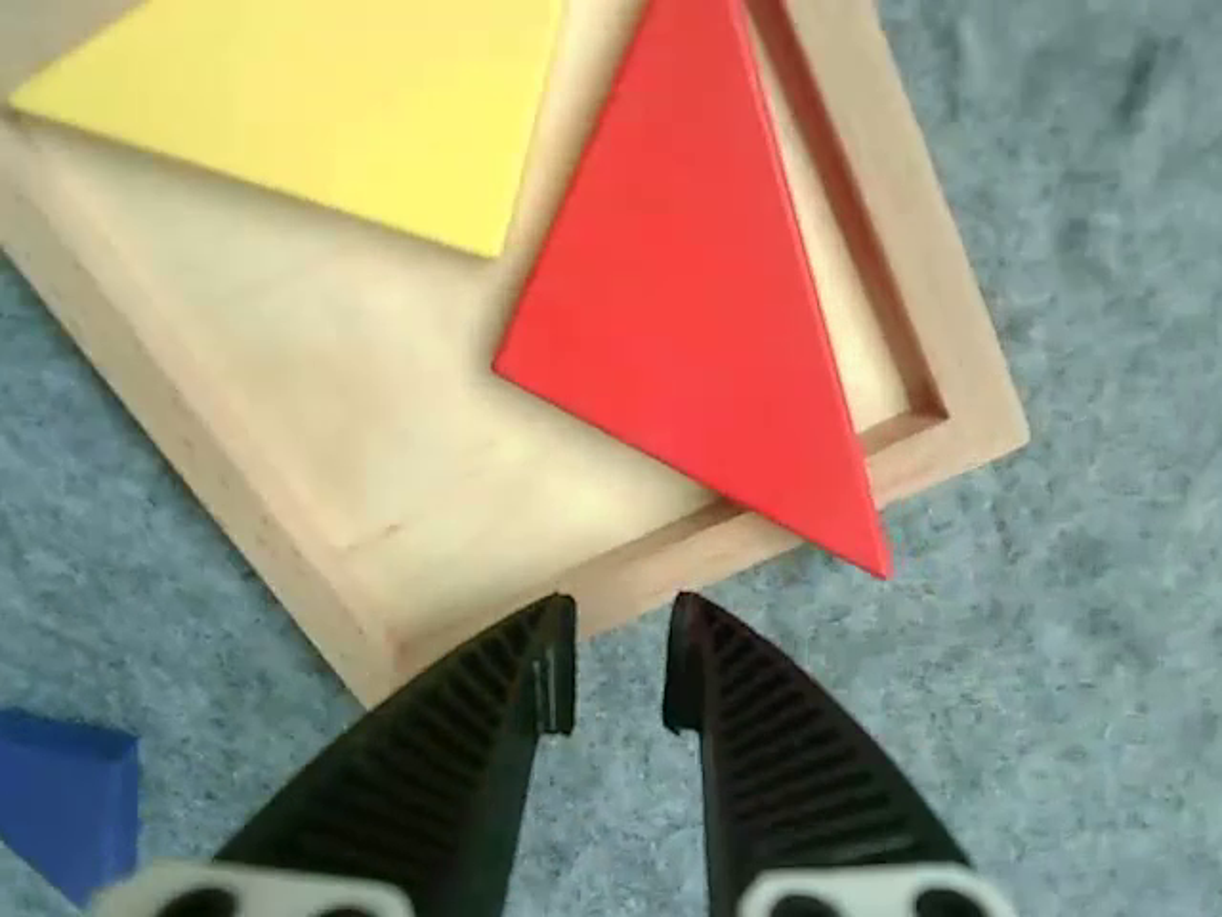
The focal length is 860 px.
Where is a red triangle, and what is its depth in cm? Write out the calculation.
Position in the image: (669, 323)
Opposite edges: (496, 360), (808, 277)
Span in pixels = sqrt((808 - 496)^2 + (360 - 277)^2) = 323 px
Actual span: about 4.7 cm
Distance = focal length * actual span / span in pixels = 860 * 4.7 / 323 = 12.5 cm
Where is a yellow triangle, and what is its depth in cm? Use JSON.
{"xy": [375, 109], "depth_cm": 11.4}
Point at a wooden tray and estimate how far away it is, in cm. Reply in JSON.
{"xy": [298, 352], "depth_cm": 13.4}
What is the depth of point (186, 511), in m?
0.148
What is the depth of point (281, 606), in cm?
15.5
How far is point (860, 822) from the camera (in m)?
0.084
